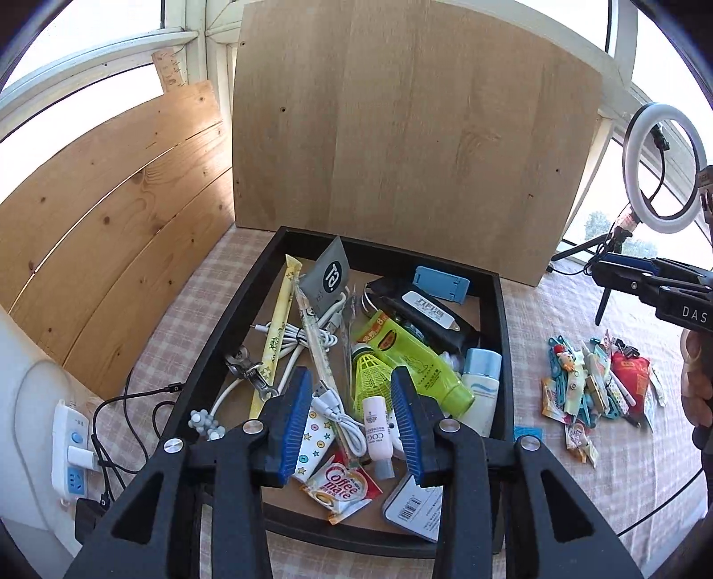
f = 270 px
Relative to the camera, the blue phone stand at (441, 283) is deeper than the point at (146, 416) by 0.133 meters.
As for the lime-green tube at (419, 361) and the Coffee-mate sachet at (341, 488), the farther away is the lime-green tube.
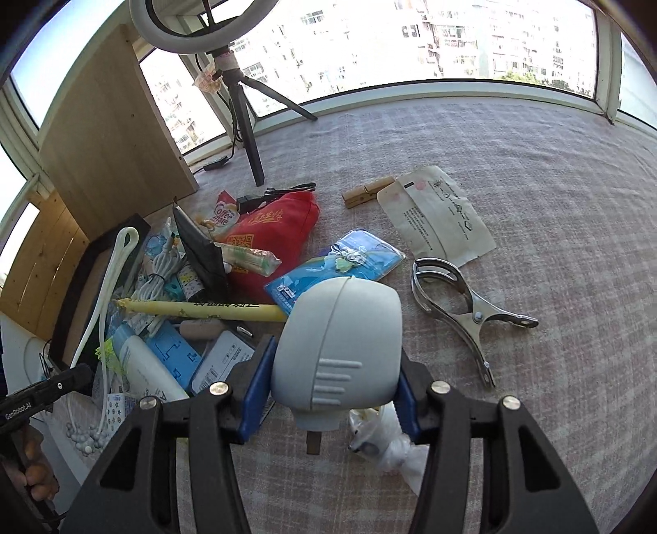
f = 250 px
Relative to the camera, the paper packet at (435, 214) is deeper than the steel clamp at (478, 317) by 0.049 meters.
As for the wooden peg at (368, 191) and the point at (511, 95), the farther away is the point at (511, 95).
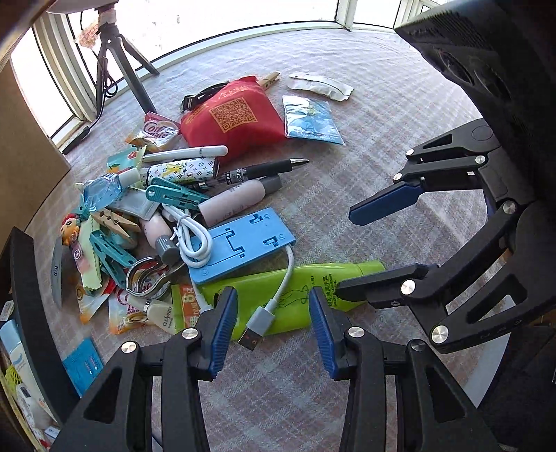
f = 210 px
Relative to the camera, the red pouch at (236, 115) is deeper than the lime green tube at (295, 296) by 0.032 meters.
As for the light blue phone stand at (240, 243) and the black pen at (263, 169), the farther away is the black pen.
